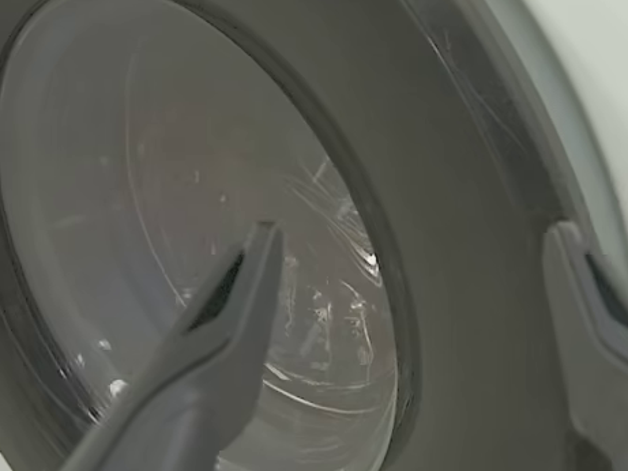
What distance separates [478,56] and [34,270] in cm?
37.2

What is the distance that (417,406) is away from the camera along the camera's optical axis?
268 millimetres

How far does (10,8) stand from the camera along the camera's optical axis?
351 mm

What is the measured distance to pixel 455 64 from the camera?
18.8cm

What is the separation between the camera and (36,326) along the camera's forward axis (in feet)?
1.581

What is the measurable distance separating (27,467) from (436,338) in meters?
0.373

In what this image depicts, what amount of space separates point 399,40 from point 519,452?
0.144 m

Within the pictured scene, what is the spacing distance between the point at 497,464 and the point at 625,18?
6.25 inches

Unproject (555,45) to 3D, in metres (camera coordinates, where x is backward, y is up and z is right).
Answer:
(-0.209, 0.062, 0.079)

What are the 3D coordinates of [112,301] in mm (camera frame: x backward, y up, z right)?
(-478, -42, -134)

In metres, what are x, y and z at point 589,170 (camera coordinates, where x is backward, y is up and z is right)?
(-0.211, 0.021, 0.089)

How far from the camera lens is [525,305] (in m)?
0.203

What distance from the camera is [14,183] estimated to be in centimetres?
44.1

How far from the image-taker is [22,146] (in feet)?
1.394

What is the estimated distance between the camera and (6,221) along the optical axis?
1.494ft

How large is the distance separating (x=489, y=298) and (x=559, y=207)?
4.0 centimetres

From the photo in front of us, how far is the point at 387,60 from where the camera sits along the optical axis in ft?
0.668
